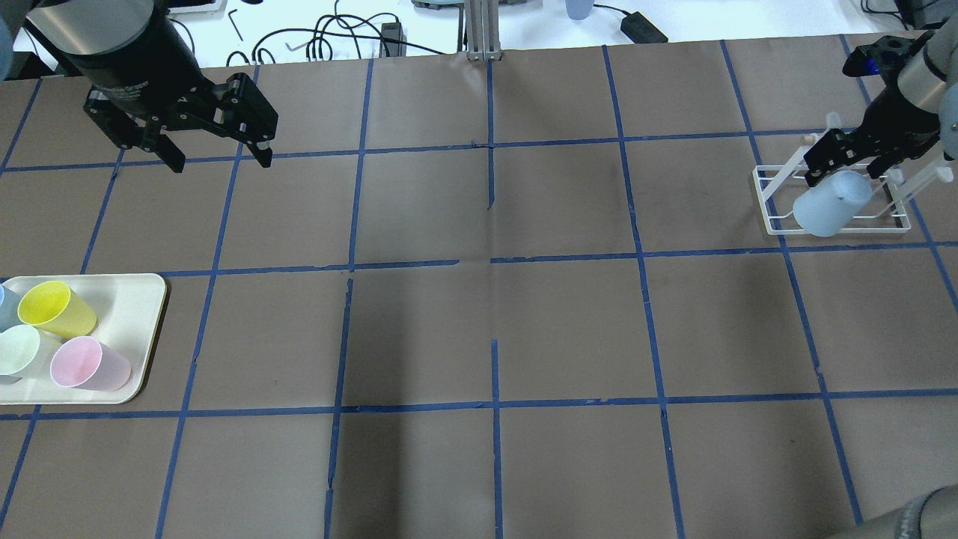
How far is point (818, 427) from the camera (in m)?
0.747
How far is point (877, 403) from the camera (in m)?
0.758
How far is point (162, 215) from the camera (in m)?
0.958
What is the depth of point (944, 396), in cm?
75.8
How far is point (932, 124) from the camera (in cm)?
57.6
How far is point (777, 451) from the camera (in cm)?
74.1
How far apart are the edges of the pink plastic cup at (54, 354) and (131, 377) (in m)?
0.106
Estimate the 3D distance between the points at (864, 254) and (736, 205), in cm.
21.1
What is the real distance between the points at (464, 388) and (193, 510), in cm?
42.1
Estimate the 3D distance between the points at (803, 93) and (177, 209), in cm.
119.1
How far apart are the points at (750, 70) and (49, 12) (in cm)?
108.3
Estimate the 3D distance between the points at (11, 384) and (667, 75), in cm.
126.6
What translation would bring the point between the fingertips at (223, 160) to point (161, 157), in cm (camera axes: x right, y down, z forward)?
-4.9, 0.2, -2.4
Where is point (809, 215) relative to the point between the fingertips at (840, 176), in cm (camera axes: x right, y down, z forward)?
-1.8, 5.1, 4.1
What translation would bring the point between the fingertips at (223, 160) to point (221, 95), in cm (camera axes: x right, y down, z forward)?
4.4, -3.6, -9.3
